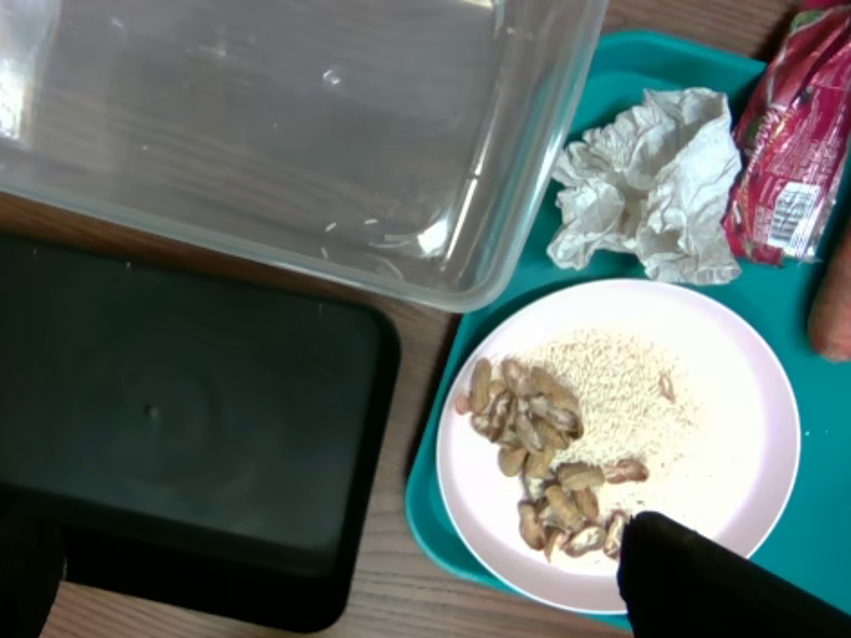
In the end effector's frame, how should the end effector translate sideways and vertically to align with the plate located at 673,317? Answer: right 17.2 cm / down 5.7 cm
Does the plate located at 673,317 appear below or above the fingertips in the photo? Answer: above
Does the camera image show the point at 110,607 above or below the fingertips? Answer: below
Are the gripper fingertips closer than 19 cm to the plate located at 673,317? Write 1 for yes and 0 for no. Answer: 0
